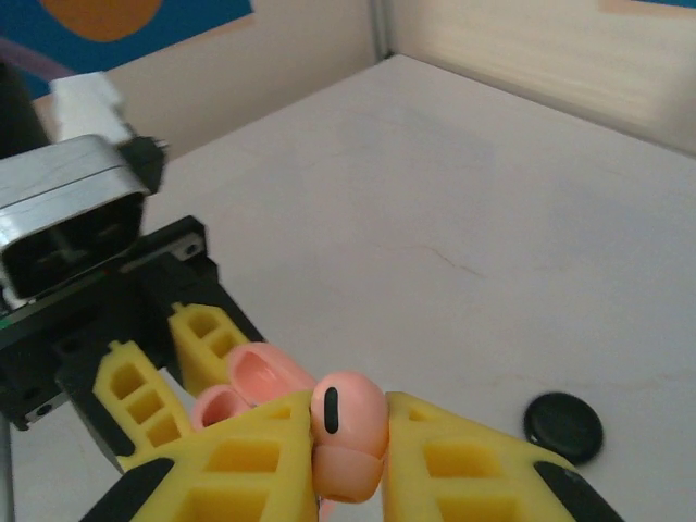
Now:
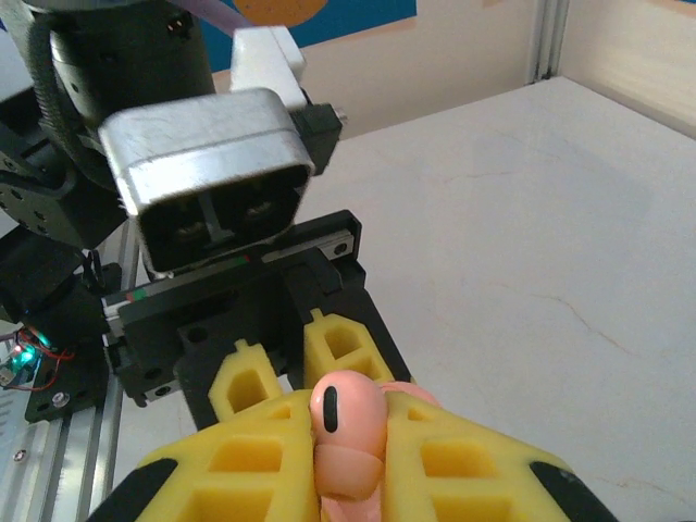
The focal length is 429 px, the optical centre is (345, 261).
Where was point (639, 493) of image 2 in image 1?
[507, 385]
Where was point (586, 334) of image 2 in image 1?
[450, 270]
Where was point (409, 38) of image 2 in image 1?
[252, 35]
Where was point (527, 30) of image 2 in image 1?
[362, 16]
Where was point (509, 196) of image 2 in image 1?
[370, 166]
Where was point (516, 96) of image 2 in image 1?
[363, 77]
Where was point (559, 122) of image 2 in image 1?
[403, 94]
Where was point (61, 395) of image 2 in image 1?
out of view
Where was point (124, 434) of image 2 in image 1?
[18, 485]
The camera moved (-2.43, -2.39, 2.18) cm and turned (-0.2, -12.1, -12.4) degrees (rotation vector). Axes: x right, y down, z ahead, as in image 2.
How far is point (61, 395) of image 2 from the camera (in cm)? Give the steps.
In image 1: out of view, so can't triangulate
Depth by eye ≈ 38.4 cm
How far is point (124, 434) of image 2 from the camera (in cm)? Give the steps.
In image 1: (18, 485)
Lens distortion: small
With the camera's turn undone = (18, 485) rotated by (0.2, 12.1, 12.4) degrees = (110, 398)
Disparity in y = 398 − 434 = -36 px
Pixels from centre = 398 − 261 = 137 px
Depth = (focal length × move down − pixels from centre × move ahead) ÷ disparity = (429 × (-2.39) − 137 × 2.18) ÷ (-36) = (-1025.31 − 298.66) ÷ (-36) = -1323.97 ÷ (-36) = 36.8 cm
